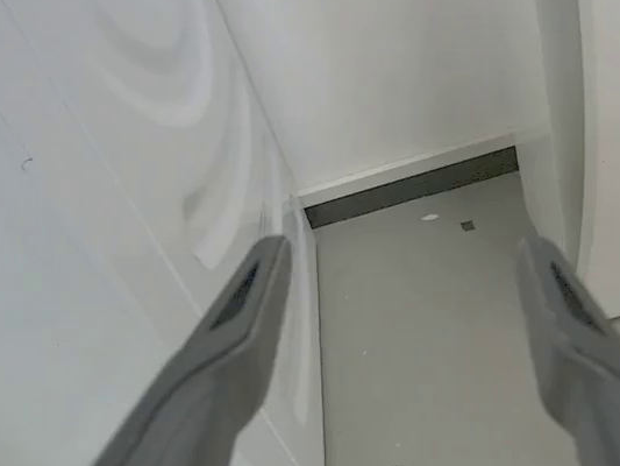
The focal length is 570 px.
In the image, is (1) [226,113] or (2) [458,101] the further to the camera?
(2) [458,101]

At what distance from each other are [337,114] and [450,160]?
179 millimetres

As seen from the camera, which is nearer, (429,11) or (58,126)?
(58,126)

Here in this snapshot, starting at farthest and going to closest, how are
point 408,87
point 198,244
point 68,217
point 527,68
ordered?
point 408,87 → point 527,68 → point 198,244 → point 68,217

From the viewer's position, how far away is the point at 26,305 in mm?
301

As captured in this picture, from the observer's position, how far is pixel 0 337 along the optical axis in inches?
12.30

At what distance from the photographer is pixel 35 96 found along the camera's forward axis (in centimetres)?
27.0

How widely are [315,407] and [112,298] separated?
33.1cm

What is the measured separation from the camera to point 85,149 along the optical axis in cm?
29.9

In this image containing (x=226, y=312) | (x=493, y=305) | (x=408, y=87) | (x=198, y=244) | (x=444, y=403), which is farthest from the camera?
(x=408, y=87)

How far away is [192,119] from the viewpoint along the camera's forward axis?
47.9 centimetres

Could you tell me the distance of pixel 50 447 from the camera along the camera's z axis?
36.6cm

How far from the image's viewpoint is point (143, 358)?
1.065 ft

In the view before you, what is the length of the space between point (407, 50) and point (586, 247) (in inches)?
14.53

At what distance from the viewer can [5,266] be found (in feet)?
0.940

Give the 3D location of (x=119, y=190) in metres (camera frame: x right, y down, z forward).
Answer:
(-0.100, -0.023, 0.320)

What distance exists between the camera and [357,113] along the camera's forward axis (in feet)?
2.605

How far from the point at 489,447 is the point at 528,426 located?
4.3 cm

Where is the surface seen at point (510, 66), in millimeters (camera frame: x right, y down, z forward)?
(199, -166, 549)

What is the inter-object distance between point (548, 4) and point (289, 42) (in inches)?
15.58

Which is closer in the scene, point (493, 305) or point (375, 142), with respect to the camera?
point (493, 305)

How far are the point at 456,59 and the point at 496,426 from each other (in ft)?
1.530

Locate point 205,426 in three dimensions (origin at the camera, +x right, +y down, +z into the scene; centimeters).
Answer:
(-1.3, 2.4, 7.5)
